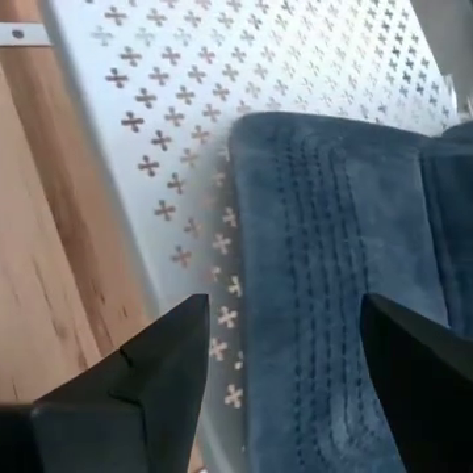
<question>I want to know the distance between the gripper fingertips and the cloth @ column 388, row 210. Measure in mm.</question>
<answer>68</answer>
